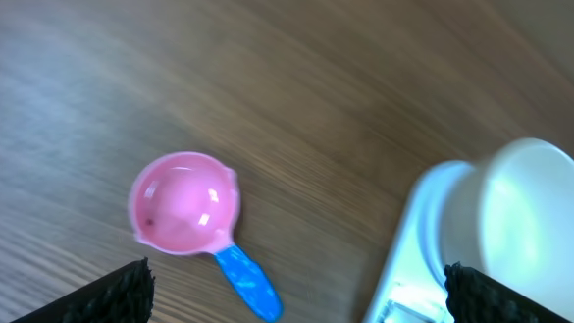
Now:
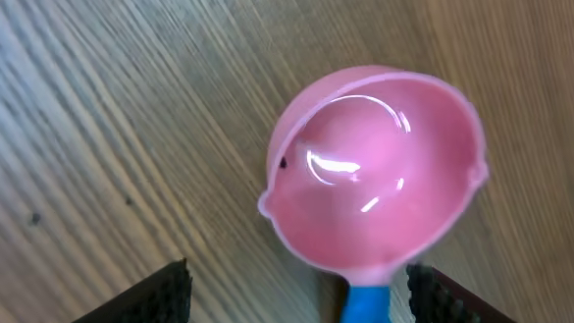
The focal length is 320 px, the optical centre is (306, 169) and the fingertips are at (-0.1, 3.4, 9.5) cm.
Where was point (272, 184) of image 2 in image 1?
[139, 229]
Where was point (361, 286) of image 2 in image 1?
[217, 250]
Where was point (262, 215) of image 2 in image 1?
[141, 243]
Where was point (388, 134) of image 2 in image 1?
[195, 185]
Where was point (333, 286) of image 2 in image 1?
[202, 259]
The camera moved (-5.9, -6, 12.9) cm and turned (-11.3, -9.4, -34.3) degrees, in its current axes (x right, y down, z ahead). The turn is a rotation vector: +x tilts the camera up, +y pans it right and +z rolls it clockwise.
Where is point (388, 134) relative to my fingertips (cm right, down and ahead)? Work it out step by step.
Same point in image 1: (195, 185)
Lens distortion: small
Corrected for the turn = (195, 185) rotated by (11.3, 9.4, 34.3) degrees = (274, 76)
Disparity in x = 274 − 388 = -114 px
Pixels from centre = 274 − 306 = -32 px
Depth = (focal length × move right − pixels from centre × move ahead) / disparity = (320 × (-5.9) − (-32) × 12.9) / (-114) = (-1888 − (-412.8)) / (-114) = -1475.2 / (-114) = 12.9 cm
Right of the camera = (x − centre x) × depth / focal length = (388 − 306) × 12.9 / 320 = 3.3 cm
Down from the camera = (y − centre y) × depth / focal length = (134 − 169) × 12.9 / 320 = -1.4 cm
Offset = (right, down, depth) − fingertips = (3.3, -1.4, 12.9) − (-0.1, 3.4, 9.5) = (3.4, -4.8, 3.4) cm
Between the fingers? no
